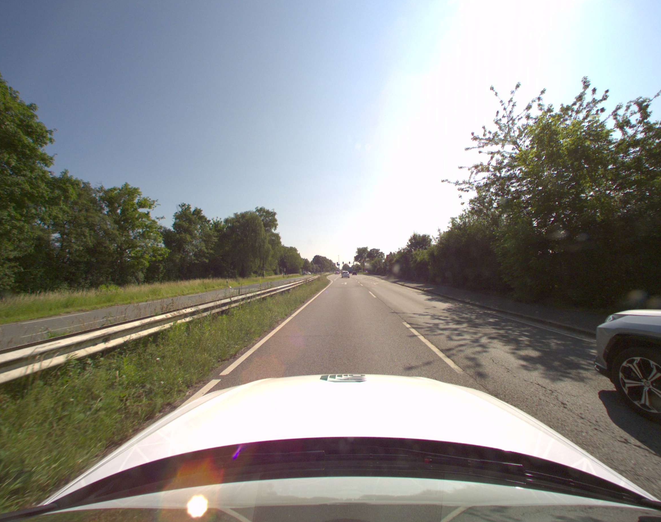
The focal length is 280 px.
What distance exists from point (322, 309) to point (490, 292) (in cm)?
1042

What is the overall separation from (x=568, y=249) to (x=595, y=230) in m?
1.41

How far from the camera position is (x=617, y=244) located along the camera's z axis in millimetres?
8316

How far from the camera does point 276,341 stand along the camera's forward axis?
622cm

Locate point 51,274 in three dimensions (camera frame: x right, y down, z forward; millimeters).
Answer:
(-24769, 1266, 25403)

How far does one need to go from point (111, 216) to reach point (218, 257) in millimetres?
23413

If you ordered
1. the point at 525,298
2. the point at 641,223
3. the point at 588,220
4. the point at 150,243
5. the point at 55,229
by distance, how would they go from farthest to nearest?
the point at 150,243, the point at 55,229, the point at 525,298, the point at 588,220, the point at 641,223

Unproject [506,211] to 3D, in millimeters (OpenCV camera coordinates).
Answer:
(7457, -2063, 11495)

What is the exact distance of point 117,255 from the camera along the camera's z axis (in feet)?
109

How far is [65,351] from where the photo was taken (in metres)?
3.49

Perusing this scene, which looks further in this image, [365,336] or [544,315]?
[544,315]

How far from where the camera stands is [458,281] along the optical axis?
19.4m

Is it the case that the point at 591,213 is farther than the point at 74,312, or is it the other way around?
the point at 74,312

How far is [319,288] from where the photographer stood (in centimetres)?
2241

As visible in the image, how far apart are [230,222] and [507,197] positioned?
49859 millimetres

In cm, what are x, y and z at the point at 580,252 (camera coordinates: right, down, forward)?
(876, -28, 935)

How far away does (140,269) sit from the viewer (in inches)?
1429

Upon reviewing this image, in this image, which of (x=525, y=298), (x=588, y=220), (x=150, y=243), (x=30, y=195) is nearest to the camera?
(x=588, y=220)

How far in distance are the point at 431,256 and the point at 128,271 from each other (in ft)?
113

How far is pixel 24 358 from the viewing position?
2.97 m

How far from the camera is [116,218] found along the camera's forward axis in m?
30.3

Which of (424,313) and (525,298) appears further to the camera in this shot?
(525,298)

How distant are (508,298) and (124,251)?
1599 inches
